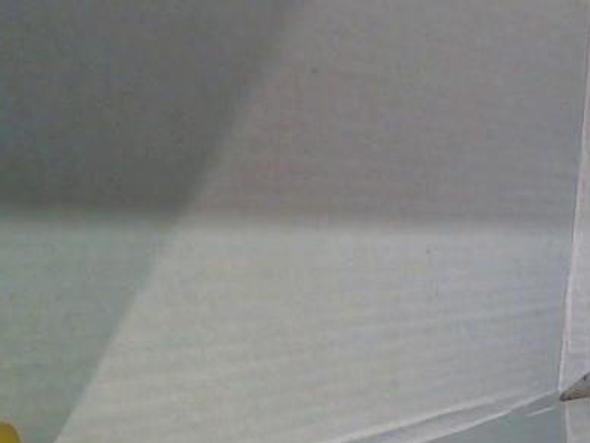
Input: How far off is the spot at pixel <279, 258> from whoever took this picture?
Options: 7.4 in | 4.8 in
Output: 4.8 in
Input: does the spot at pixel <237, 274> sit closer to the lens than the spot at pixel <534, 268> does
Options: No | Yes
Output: Yes
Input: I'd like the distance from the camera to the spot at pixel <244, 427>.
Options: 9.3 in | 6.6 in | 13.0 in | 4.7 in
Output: 4.7 in
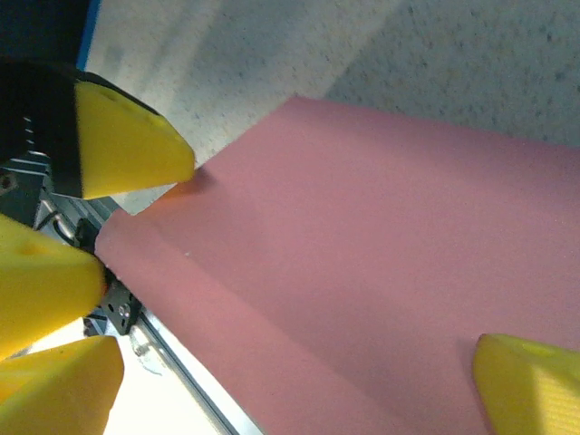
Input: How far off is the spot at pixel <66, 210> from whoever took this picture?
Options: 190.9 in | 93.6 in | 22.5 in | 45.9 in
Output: 22.5 in
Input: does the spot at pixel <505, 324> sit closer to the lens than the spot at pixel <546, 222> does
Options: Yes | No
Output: Yes
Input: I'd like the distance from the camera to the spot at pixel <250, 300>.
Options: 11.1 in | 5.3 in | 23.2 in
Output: 5.3 in
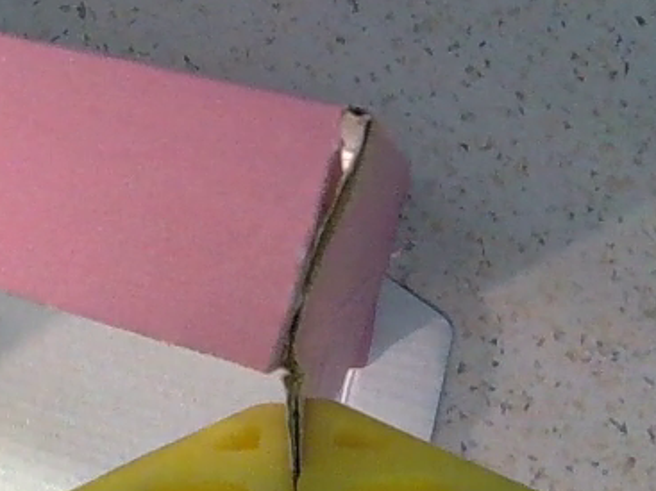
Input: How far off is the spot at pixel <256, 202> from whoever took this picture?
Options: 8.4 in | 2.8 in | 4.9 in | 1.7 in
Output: 2.8 in
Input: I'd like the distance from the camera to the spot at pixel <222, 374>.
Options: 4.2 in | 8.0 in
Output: 8.0 in
